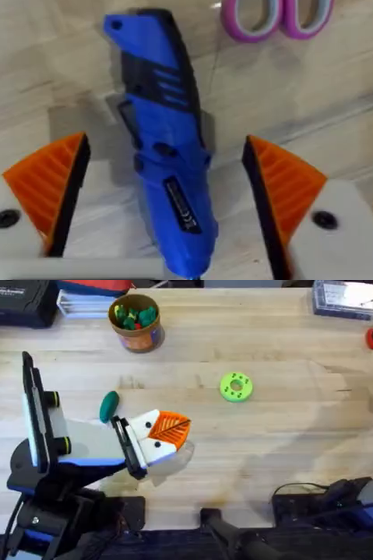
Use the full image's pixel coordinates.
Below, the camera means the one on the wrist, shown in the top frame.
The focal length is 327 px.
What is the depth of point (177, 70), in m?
0.205
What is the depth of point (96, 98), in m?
0.243
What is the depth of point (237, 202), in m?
0.290
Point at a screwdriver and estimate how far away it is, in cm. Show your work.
Pixel: (164, 140)
Opposite edges: (134, 155), (204, 142)
Size in pixels = √((204 - 134)² + (155 - 142)²) = 71 px
Real size ≈ 4.9 cm
Depth = focal length × real size / size in pixels = 327 × 4.9 / 71 = 22.6 cm
